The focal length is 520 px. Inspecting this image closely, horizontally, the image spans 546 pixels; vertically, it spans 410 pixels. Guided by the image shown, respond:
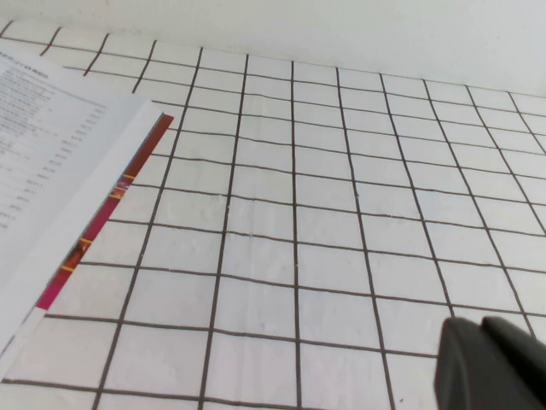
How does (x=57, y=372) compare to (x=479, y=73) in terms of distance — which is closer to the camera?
(x=57, y=372)

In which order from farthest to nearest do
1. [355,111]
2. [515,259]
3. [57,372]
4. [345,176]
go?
[355,111] → [345,176] → [515,259] → [57,372]

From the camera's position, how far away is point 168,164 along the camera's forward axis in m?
0.406

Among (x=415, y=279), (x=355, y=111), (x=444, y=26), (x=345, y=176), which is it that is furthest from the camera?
(x=444, y=26)

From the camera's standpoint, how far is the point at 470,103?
583mm

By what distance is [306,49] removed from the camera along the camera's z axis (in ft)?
1.907

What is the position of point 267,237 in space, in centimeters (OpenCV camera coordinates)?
(-0.3, 1.5, 35.9)

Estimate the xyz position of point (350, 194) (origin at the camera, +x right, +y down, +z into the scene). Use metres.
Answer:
(0.063, -0.018, 0.417)

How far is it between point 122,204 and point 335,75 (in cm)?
31.7

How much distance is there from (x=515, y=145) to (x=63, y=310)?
0.455m

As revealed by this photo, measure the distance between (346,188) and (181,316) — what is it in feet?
0.613

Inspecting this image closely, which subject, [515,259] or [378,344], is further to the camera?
[515,259]

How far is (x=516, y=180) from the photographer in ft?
1.576

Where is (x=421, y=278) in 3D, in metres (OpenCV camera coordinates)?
(0.104, 0.043, 0.359)

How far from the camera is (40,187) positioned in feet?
1.184

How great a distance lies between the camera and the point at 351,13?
1.821 feet

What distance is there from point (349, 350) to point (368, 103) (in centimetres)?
31.5

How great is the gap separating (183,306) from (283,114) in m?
0.253

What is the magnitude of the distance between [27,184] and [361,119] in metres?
0.309

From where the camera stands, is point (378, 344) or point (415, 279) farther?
point (415, 279)

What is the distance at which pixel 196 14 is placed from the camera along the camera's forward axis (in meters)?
0.554

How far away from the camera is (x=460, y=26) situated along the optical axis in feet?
1.860

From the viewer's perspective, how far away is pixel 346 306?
0.326m
